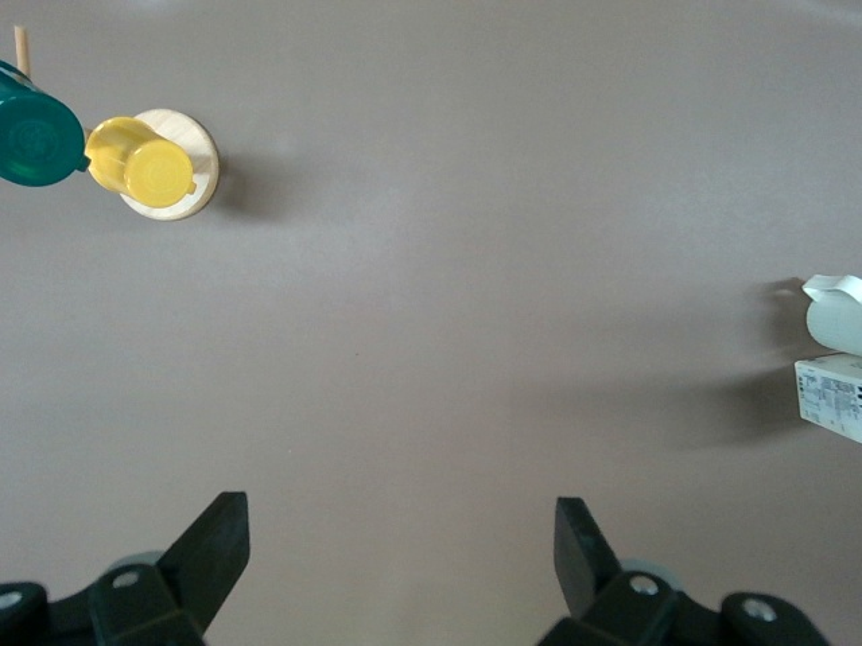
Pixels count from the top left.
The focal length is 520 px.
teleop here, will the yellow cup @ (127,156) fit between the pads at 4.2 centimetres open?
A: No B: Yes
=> A
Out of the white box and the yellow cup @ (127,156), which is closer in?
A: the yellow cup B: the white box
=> A
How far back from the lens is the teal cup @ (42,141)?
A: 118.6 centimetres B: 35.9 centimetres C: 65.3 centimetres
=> B
